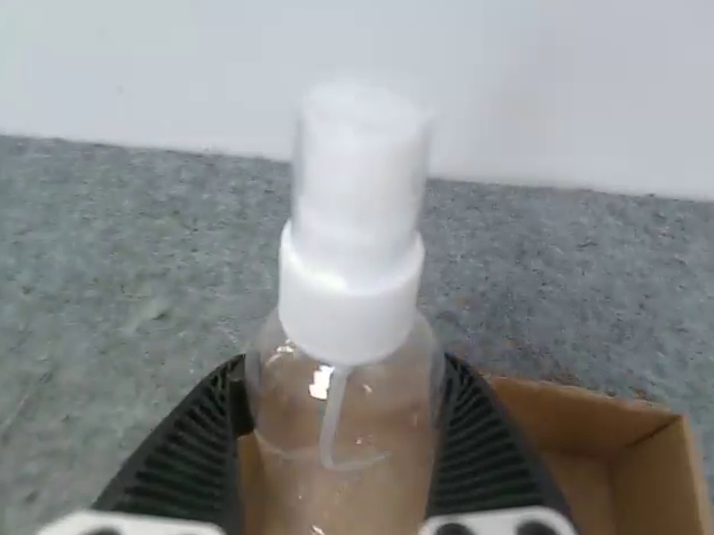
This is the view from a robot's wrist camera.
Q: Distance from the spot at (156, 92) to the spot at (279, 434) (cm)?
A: 23.1 centimetres
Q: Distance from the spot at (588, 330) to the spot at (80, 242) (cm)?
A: 27.0 centimetres
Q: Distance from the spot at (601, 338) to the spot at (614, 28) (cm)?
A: 14.4 centimetres
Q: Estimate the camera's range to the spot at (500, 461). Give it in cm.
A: 9.7 centimetres
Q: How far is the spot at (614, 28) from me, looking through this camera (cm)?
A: 23.0 centimetres
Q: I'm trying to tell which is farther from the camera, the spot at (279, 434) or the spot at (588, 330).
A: the spot at (588, 330)
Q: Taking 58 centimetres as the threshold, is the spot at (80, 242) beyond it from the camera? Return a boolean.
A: false
